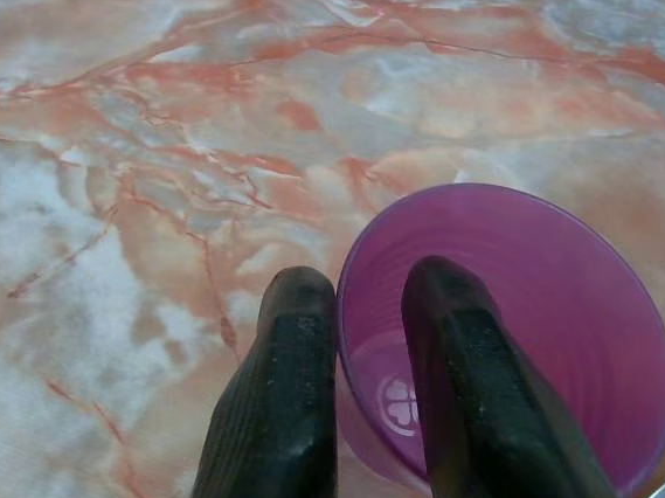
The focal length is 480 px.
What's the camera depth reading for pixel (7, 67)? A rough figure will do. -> 25 centimeters.
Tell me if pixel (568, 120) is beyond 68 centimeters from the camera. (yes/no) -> No.
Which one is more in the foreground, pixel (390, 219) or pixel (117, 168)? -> The closer one is pixel (390, 219).
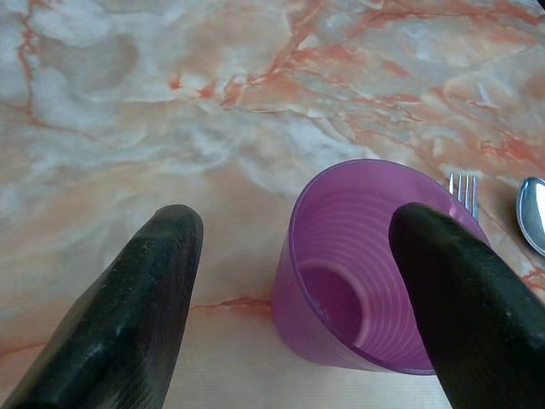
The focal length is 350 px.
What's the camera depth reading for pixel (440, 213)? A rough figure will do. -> 9 centimeters.
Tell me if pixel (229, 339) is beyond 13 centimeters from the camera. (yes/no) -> Yes.
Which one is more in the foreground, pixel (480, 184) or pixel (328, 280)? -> The closer one is pixel (328, 280).
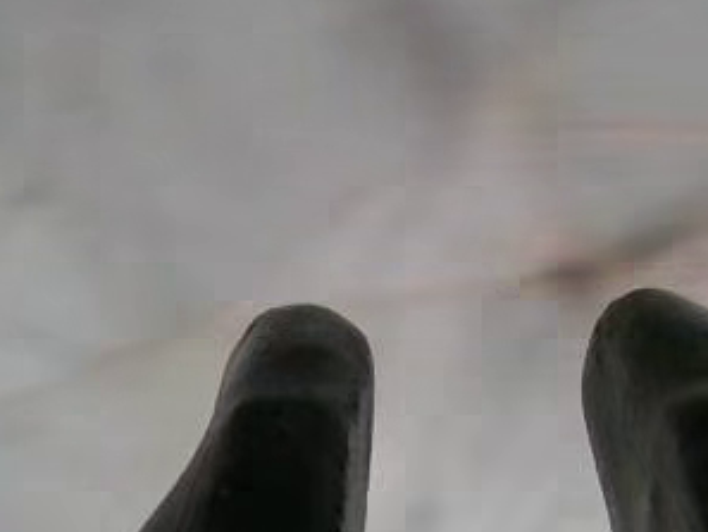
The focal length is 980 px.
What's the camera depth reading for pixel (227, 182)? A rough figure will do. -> 81 centimeters.
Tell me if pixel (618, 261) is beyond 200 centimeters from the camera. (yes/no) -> No.
